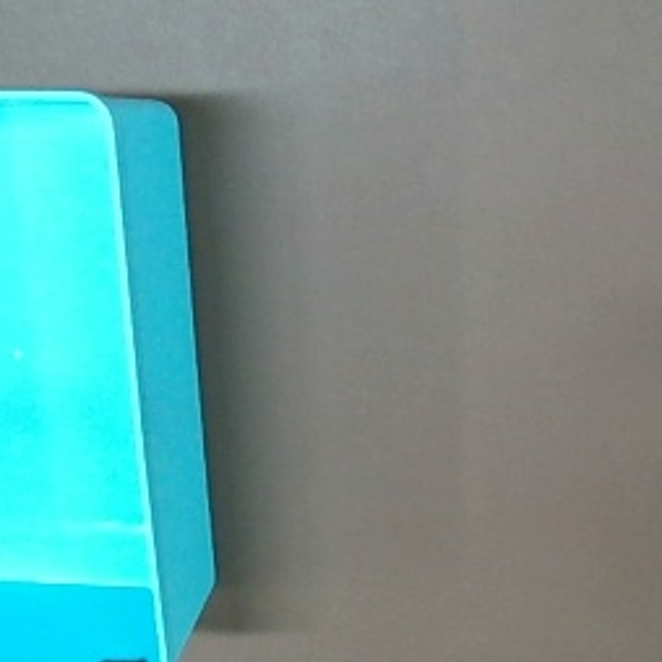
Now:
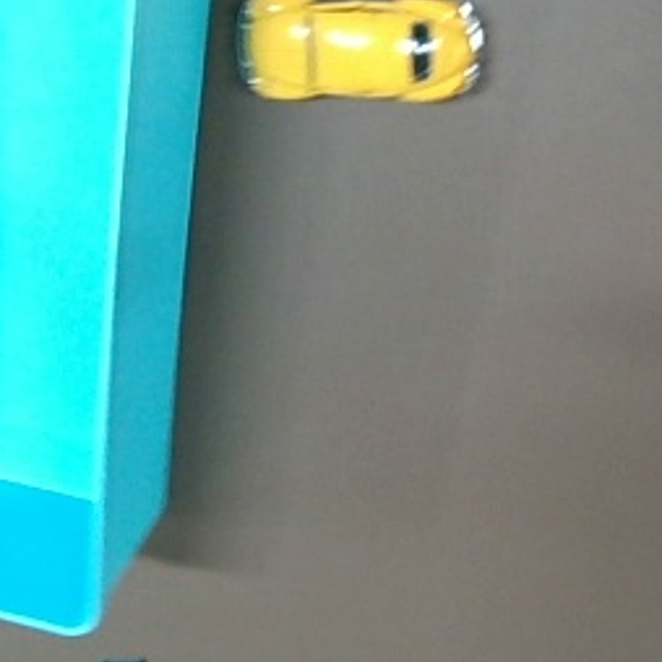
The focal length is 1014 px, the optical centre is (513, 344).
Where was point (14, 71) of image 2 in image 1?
[23, 220]
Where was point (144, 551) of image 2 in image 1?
[203, 624]
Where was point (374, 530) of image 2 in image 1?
[407, 570]
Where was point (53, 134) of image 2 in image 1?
[64, 268]
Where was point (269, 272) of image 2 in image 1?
[271, 352]
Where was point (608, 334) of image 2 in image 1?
[580, 349]
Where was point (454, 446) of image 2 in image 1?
[464, 478]
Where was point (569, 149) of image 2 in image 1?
[511, 192]
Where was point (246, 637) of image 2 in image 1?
out of view
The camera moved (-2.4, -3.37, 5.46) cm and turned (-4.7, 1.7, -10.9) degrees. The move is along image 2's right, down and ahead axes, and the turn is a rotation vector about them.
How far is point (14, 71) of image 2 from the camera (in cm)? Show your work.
Match in image 1: (23, 220)
Lens distortion: small
With the camera's turn undone = (23, 220) rotated by (4.7, -1.7, 10.9) degrees = (18, 36)
Parallax in y = 36 - 71 = -35 px
Pixels from centre = 36 - 344 = -308 px
Depth = (focal length * move down - pixels from centre * move ahead) / parallax = (1014 * (-3.37) - (-308) * 5.46) / (-35) = (-3417.18 - (-1681.68)) / (-35) = -1735.5 / (-35) = 49.6 cm
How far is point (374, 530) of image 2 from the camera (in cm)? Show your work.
Match in image 1: (407, 570)
Lens distortion: small
With the camera's turn undone = (407, 570) rotated by (4.7, -1.7, 10.9) degrees = (346, 459)
Parallax in y = 459 - 530 = -71 px
Pixels from centre = 459 - 344 = 115 px
Depth = (focal length * move down - pixels from centre * move ahead) / parallax = (1014 * (-3.37) - 115 * 5.46) / (-71) = (-3417.18 - 627.9) / (-71) = -4045.08 / (-71) = 57.0 cm
